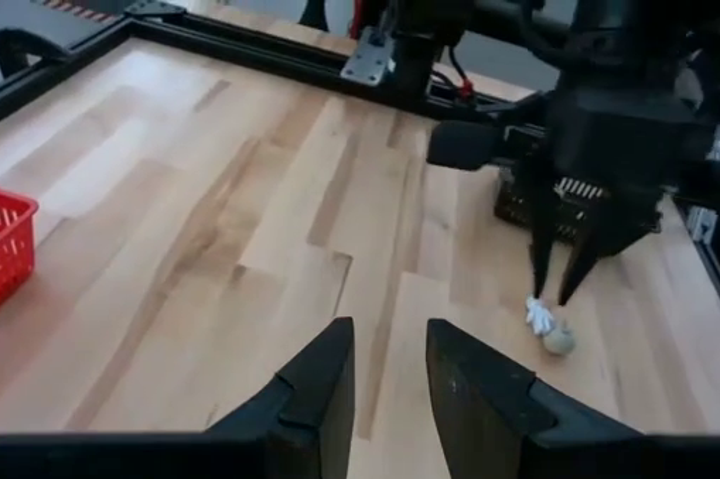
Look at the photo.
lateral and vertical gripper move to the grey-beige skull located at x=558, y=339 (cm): 15.1 to the right, 12.6 down
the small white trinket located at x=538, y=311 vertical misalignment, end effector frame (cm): 11.4 down
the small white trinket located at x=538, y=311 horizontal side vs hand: right
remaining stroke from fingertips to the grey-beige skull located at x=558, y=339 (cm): 21.7
